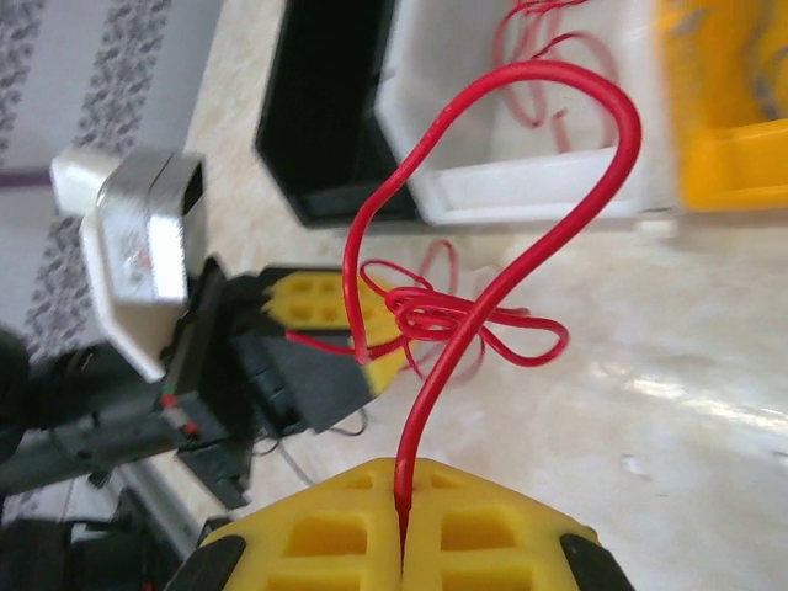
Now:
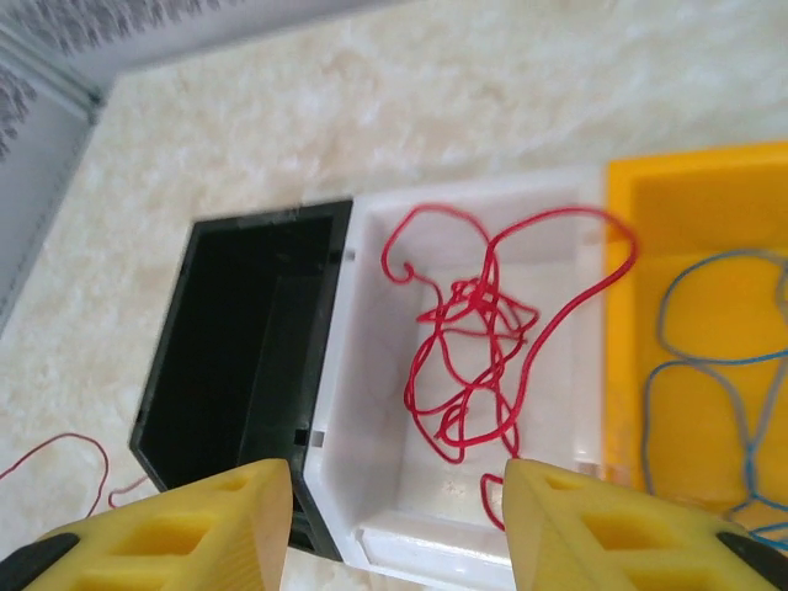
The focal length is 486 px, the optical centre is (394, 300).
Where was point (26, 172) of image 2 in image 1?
[189, 17]
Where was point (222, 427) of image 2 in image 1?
[334, 153]
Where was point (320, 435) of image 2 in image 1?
[392, 69]
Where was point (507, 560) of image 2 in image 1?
[574, 156]
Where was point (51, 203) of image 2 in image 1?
[211, 46]
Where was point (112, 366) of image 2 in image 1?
hidden
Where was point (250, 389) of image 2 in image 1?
[360, 126]
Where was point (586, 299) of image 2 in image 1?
out of view
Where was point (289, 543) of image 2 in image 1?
[382, 216]
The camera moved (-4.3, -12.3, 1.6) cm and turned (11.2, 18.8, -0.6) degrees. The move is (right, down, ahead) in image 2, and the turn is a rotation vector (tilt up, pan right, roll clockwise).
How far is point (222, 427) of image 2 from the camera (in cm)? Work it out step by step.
Match in image 1: (334, 153)
Lens distortion: small
Without the rotation = (334, 153) rotated by (-11.2, -18.8, 0.6) degrees = (166, 242)
Shift in y = 242 − 427 = -185 px
Pixels from centre = 242 − 300 = -58 px
Depth = (focal length × move down − pixels from centre × move ahead) / shift = (486 × (-12.3) − (-58) × 1.6) / (-185) = (-5977.8 − (-92.8)) / (-185) = -5885 / (-185) = 31.8 cm
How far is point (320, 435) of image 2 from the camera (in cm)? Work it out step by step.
Match in image 1: (392, 69)
Lens distortion: small
Without the rotation = (392, 69) rotated by (-11.2, -18.8, 0.6) degrees = (234, 168)
Shift in y = 168 − 435 = -267 px
Pixels from centre = 168 − 300 = -132 px
Depth = (focal length × move down − pixels from centre × move ahead) / shift = (486 × (-12.3) − (-132) × 1.6) / (-267) = (-5977.8 − (-211.2)) / (-267) = -5766.6 / (-267) = 21.6 cm
